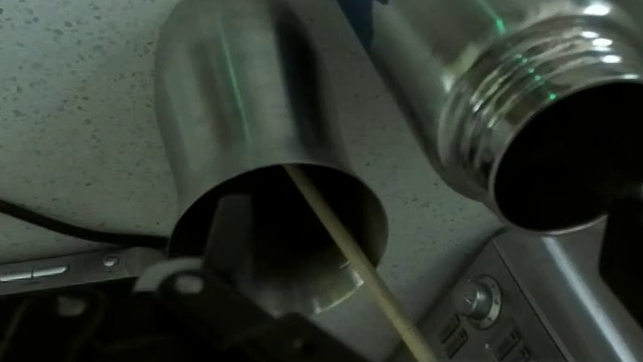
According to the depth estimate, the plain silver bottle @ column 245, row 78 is 263 millimeters from the camera.
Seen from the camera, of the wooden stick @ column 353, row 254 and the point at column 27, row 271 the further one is the point at column 27, row 271.
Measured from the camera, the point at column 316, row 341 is 94 millimeters away.
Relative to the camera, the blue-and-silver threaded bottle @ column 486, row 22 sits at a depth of 186 millimeters.
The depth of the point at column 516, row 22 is 181 millimeters.
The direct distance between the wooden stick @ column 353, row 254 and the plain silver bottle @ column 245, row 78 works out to 83 millimeters.
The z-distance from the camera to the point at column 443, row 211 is 473 millimeters.
